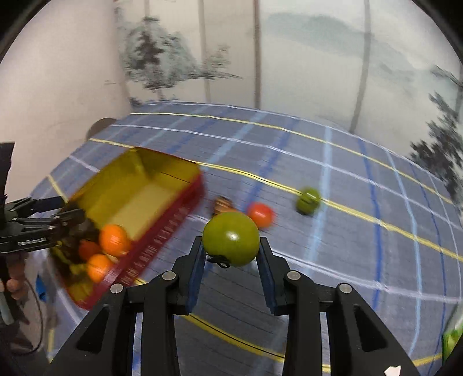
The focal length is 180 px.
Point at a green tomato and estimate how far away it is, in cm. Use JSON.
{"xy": [230, 235], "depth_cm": 10.0}
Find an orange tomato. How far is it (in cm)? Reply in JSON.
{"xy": [115, 242], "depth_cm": 17.8}
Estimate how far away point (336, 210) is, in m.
0.234
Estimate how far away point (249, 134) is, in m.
0.402
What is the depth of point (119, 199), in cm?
26.6
